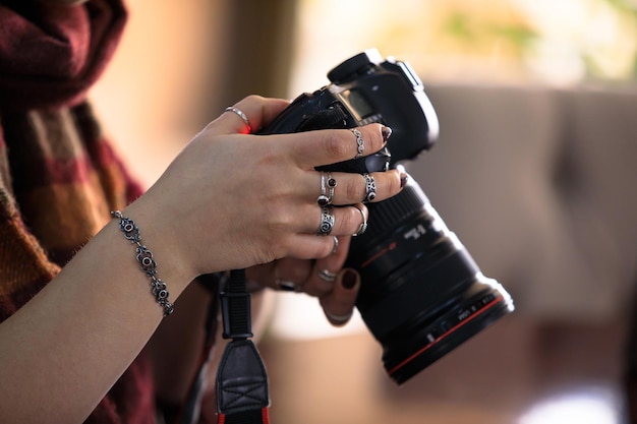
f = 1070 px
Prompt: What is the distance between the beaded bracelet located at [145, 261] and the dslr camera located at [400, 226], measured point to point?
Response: The segment joining the beaded bracelet located at [145, 261] and the dslr camera located at [400, 226] has a length of 0.177 m.

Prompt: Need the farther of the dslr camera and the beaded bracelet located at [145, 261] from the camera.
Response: Between the dslr camera and the beaded bracelet located at [145, 261], the greater distance from the camera belongs to the dslr camera.

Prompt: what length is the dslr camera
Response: Taking its longest dimension, the dslr camera measures about 0.199 m.

